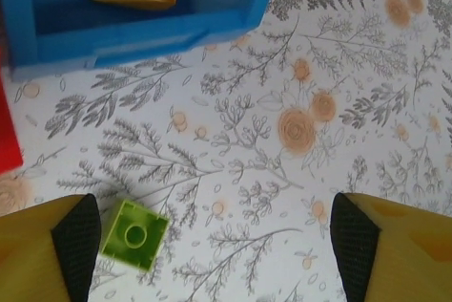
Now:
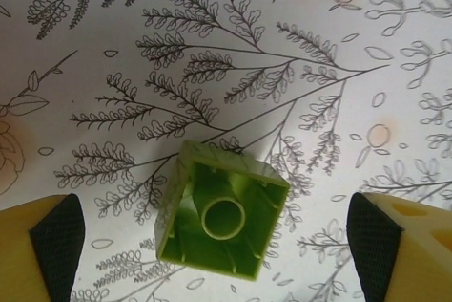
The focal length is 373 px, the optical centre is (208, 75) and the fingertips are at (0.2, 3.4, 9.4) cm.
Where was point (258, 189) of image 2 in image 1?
[154, 222]
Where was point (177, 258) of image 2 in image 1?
[111, 254]
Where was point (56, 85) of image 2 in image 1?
[52, 163]
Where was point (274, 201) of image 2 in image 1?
[161, 228]
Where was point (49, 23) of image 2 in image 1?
[55, 131]
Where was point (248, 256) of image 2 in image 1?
[146, 259]
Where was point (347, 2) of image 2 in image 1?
[202, 137]
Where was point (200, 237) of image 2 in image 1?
[121, 250]
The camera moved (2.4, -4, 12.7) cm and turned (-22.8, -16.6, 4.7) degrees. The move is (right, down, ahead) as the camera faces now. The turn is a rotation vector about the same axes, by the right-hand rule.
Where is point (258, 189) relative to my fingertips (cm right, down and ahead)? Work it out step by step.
Match in image 1: (154, 222)
Lens distortion: small
With the camera's turn undone = (154, 222) rotated by (22.8, 16.6, -4.7) degrees = (270, 65)
Parallax in y = 65 − 189 = -124 px
Pixels from centre = 65 − 75 = -10 px
Depth = (focal length × move down − pixels from centre × move ahead) ÷ parallax = (373 × (-4) − (-10) × 12.7) ÷ (-124) = (-1492 − (-127)) ÷ (-124) = -1365 ÷ (-124) = 11.0 cm
Right of the camera = (x − centre x) × depth ÷ focal length = (258 − 208) × 11.0 ÷ 373 = 1.5 cm
Down from the camera = (y − centre y) × depth ÷ focal length = (189 − 75) × 11.0 ÷ 373 = 3.4 cm
From the fingertips = (right, down, depth) − fingertips = (1.5, 3.4, 11.0) − (0.2, 3.4, 9.4) = (1.3, 0.0, 1.6) cm
Between the fingers? maybe
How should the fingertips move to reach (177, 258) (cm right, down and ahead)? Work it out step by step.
Match in image 1: (111, 254)
Lens distortion: small
With the camera's turn undone = (111, 254) rotated by (22.8, 16.6, -4.7) degrees = (234, 93)
Parallax in y = 93 − 258 = -165 px
Pixels from centre = 93 − 75 = 18 px
Depth = (focal length × move down − pixels from centre × move ahead) ÷ parallax = (373 × (-4) − 18 × 12.7) ÷ (-165) = (-1492 − 228.6) ÷ (-165) = -1720.6 ÷ (-165) = 10.4 cm
Right of the camera = (x − centre x) × depth ÷ focal length = (177 − 208) × 10.4 ÷ 373 = -0.9 cm
Down from the camera = (y − centre y) × depth ÷ focal length = (258 − 75) × 10.4 ÷ 373 = 5.1 cm
From the fingertips = (right, down, depth) − fingertips = (-0.9, 5.1, 10.4) − (0.2, 3.4, 9.4) = (-1.1, 1.7, 1.0) cm
Between the fingers? no
